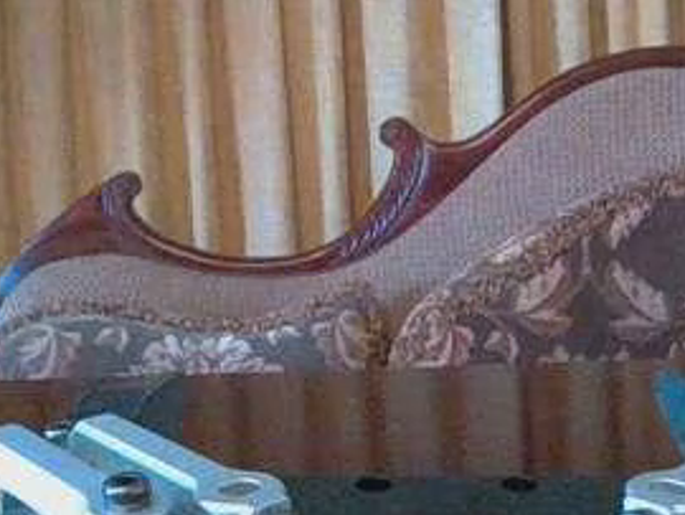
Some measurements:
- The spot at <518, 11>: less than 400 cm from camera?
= Yes
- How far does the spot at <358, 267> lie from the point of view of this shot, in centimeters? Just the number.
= 196.2
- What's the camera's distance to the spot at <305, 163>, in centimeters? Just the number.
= 251.7
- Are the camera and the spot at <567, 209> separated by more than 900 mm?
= Yes
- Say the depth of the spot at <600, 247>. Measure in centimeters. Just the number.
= 166.7
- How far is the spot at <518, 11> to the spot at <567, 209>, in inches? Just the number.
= 33.6
